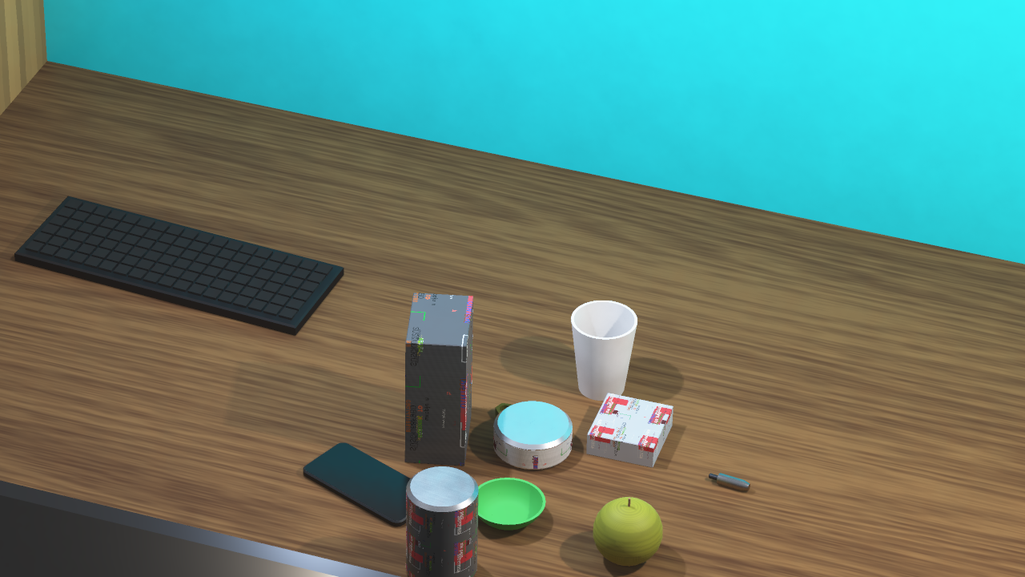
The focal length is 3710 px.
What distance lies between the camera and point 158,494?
3945 millimetres

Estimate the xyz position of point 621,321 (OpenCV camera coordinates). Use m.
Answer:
(0.120, 0.037, 4.093)

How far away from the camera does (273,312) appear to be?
4188mm

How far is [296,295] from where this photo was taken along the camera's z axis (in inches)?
166.03

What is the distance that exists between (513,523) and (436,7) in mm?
786

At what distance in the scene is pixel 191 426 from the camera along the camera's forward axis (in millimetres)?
4042

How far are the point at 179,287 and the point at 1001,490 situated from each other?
3.151 feet

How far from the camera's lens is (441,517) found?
12.353 feet

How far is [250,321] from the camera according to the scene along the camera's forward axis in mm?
4195

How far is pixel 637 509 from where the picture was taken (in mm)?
3835

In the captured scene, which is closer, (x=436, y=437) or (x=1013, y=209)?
(x=436, y=437)

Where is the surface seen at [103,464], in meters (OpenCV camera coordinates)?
(-0.439, 0.189, 3.985)

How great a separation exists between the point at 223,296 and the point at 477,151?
17.32 inches

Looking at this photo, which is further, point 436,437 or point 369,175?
point 369,175

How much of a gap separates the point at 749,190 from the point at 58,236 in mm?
814

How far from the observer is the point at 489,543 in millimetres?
3889

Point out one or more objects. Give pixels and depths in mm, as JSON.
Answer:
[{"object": "can", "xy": [441, 523], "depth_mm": 3770}, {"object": "keyboard", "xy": [180, 264], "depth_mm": 4261}]
